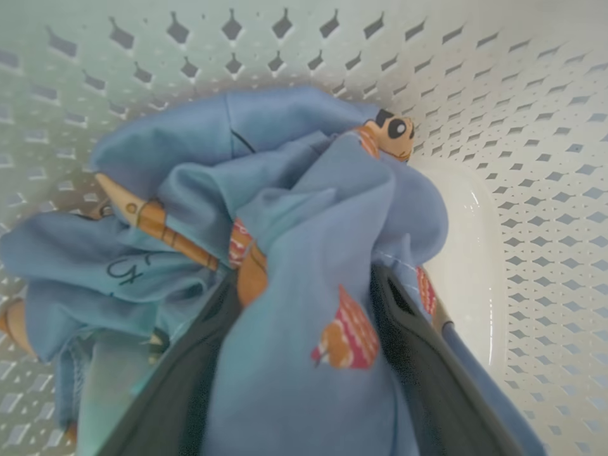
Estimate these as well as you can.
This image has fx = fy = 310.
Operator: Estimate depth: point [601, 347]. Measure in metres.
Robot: 0.14 m
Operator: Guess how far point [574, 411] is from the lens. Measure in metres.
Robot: 0.15 m
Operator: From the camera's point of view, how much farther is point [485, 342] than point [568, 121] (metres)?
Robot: 0.07 m
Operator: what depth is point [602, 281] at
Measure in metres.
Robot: 0.14 m
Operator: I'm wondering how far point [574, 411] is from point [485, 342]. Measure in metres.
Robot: 0.05 m
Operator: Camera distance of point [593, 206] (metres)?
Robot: 0.13 m
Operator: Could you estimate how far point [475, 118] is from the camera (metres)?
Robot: 0.14 m
